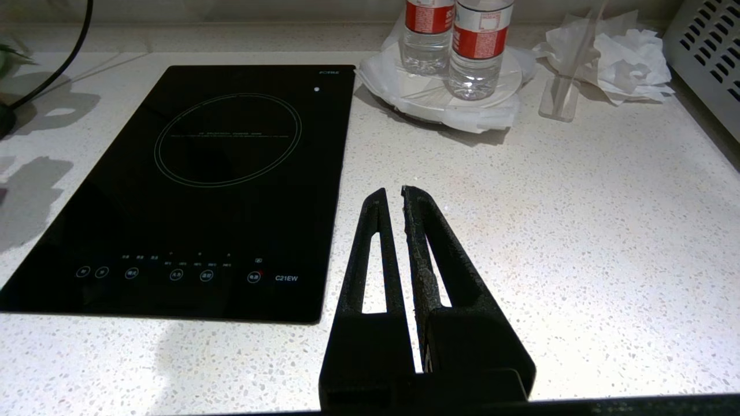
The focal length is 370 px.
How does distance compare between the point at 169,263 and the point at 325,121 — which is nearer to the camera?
the point at 169,263

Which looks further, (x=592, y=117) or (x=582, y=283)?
(x=592, y=117)

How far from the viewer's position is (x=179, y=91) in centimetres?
55.7

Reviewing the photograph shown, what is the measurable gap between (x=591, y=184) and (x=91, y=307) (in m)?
0.528

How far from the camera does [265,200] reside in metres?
0.415

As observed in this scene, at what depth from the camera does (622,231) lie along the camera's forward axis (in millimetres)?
381

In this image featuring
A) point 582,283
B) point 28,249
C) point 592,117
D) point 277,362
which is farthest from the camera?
point 592,117

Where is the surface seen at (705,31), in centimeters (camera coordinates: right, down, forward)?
(42.8, -22.9, 47.5)

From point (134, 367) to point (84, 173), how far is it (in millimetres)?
277

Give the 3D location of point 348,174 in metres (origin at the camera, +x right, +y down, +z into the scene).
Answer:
(-0.027, -0.042, 0.441)

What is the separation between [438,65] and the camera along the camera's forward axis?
20.07 inches

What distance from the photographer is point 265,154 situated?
1.518 ft

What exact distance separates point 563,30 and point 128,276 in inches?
24.72

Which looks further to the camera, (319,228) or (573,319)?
(319,228)

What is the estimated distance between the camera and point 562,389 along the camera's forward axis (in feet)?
0.945

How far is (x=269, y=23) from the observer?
612 millimetres

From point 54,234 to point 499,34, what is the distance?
52.9cm

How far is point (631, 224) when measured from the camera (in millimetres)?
387

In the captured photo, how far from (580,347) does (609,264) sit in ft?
0.317

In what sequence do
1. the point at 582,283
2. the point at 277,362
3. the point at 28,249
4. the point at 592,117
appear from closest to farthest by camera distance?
the point at 277,362 < the point at 582,283 < the point at 28,249 < the point at 592,117

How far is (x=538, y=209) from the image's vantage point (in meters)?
0.402

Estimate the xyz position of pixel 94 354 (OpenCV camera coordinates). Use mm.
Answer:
(-236, 123, 315)

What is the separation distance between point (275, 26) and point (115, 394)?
55.2cm
